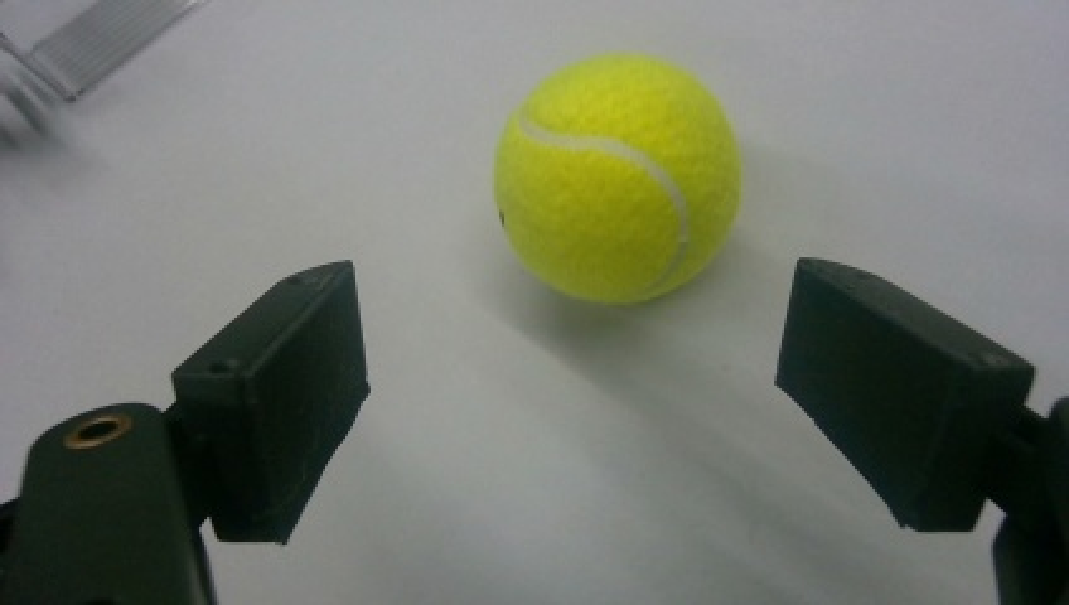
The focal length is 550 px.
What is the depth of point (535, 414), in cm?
15.2
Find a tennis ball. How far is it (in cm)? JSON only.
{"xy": [618, 170], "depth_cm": 11.9}
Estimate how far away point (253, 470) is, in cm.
6.8
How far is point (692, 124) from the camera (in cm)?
12.2
